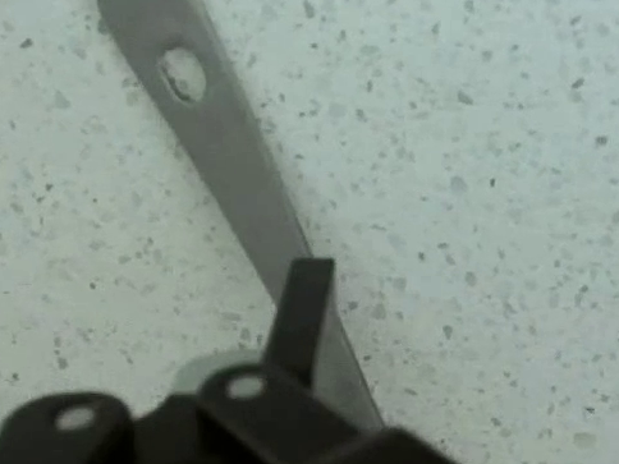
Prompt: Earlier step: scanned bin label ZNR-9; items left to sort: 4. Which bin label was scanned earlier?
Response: ZNR-9

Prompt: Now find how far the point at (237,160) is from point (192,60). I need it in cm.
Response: 2.8 cm

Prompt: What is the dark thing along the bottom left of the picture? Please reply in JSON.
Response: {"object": "part of the gripper"}

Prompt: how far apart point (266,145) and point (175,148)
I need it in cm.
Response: 2.5 cm

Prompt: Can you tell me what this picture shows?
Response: A flat grey piece with a hole near one end lies on a pale speckled surface, with dark gripper parts in front of it.

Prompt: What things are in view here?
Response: flat grey piece with a hole, dark gripper parts, speckled surface

